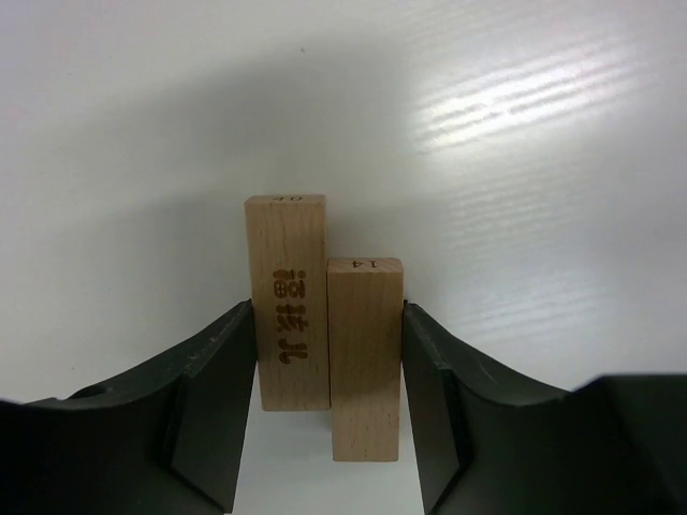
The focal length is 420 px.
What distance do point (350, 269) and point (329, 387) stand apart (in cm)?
4.4

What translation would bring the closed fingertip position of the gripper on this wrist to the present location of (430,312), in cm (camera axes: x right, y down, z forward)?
(3.7, 0.1, 0.2)

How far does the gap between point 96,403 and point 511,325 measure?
13.1 centimetres

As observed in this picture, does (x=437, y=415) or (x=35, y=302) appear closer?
(x=437, y=415)

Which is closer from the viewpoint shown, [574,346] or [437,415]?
[437,415]

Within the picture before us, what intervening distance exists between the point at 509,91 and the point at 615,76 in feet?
0.103

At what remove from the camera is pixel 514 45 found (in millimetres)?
125

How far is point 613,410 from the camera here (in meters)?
0.035

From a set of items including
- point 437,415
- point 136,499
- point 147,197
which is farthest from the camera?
point 147,197

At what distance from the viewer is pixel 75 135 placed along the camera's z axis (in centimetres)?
14.1

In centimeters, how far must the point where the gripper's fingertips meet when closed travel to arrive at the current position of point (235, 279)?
3.6

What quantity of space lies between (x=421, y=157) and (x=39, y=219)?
5.39 inches

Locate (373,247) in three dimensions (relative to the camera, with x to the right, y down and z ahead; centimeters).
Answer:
(0.9, -0.4, 14.5)

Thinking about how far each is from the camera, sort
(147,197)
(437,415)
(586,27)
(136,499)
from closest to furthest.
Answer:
(136,499) < (437,415) < (586,27) < (147,197)

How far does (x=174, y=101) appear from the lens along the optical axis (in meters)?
0.135

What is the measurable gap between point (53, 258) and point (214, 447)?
0.349ft

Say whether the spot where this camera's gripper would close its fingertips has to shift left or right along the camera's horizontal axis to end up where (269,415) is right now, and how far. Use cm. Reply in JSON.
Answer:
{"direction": "left", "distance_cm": 2.4}

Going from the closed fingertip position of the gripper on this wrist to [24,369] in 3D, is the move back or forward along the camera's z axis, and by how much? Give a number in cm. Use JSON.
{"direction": "forward", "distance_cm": 2.0}

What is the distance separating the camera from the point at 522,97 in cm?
12.9

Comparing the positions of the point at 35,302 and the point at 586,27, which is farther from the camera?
the point at 35,302

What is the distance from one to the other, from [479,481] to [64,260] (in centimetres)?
15.7

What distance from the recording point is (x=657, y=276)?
0.142 m

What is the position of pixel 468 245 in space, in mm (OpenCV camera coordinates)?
(41, -4, 143)

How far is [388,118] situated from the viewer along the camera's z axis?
13.3 centimetres

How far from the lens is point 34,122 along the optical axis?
0.140 m

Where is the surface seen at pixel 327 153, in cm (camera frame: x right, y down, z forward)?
(-0.6, -3.4, 13.7)

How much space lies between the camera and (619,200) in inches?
5.33
